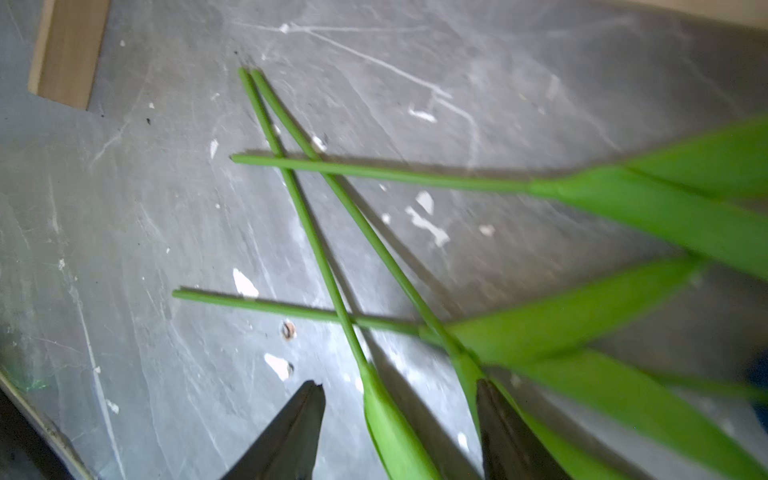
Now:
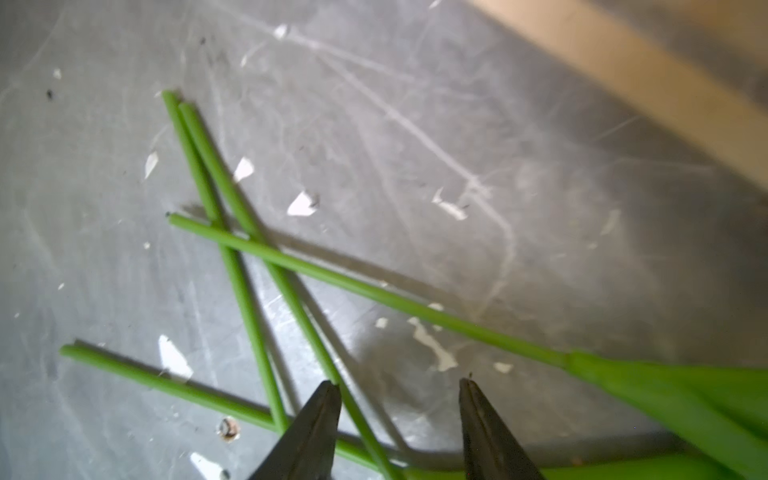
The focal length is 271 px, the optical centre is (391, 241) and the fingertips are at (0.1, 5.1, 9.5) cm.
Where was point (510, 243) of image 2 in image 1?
[474, 128]
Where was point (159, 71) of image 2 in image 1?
[211, 82]
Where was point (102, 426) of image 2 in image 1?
[204, 347]
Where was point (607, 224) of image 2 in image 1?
[550, 89]
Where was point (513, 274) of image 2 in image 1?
[480, 152]
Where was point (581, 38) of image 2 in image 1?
out of view
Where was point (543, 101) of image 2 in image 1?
[480, 10]
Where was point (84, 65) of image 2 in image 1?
[166, 94]
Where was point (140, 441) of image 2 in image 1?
[229, 353]
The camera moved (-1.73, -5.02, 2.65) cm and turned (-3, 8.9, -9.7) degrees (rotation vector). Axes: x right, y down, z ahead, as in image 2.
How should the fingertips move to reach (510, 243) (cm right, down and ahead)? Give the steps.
Same point in image 1: (474, 128)
Lens distortion: small
Corrected for the turn = (474, 128) rotated by (3, -8.9, 9.7) degrees = (450, 128)
Parallax in y = 128 - 243 = -115 px
Pixels from centre = 128 - 241 = -113 px
Depth = (focal length * move down - pixels from centre * move ahead) / parallax = (271 * (-5.02) - (-113) * 2.65) / (-115) = (-1360.42 - (-299.45)) / (-115) = -1060.97 / (-115) = 9.2 cm
Right of the camera = (x - centre x) * depth / focal length = (510 - 391) * 9.2 / 271 = 4.0 cm
Down from the camera = (y - centre y) * depth / focal length = (243 - 241) * 9.2 / 271 = 0.1 cm
Offset = (right, down, depth) - fingertips = (4.0, 0.1, 9.2) - (0.1, 5.1, 9.5) = (3.9, -5.0, -0.3) cm
Between the fingers? no
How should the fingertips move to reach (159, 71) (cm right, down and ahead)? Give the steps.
Same point in image 1: (211, 82)
Lens distortion: small
Corrected for the turn = (211, 82) rotated by (3, -8.9, 9.7) degrees = (172, 4)
Parallax in y = 4 - 71 = -67 px
Pixels from centre = 4 - 241 = -237 px
Depth = (focal length * move down - pixels from centre * move ahead) / parallax = (271 * (-5.02) - (-237) * 2.65) / (-67) = (-1360.42 - (-628.05)) / (-67) = -732.37 / (-67) = 10.9 cm
Right of the camera ~ -9.4 cm
Down from the camera ~ -6.4 cm
Offset = (right, down, depth) - fingertips = (-9.4, -6.4, 10.9) - (0.1, 5.1, 9.5) = (-9.5, -11.5, 1.4) cm
Between the fingers? no
